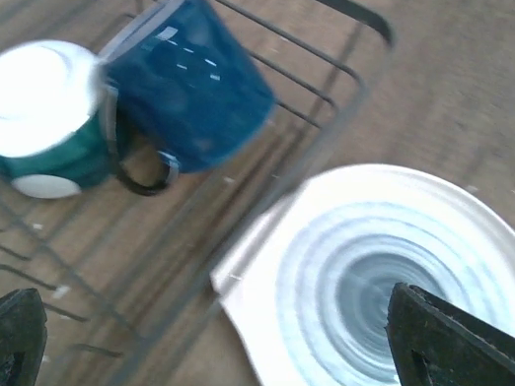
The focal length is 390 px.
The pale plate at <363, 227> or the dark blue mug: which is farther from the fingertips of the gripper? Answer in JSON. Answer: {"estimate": "pale plate"}
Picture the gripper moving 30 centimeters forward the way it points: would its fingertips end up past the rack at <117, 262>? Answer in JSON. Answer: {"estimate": true}
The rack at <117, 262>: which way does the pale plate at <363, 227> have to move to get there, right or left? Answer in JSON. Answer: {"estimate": "left"}
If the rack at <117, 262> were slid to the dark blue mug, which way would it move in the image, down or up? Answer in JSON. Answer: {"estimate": "up"}
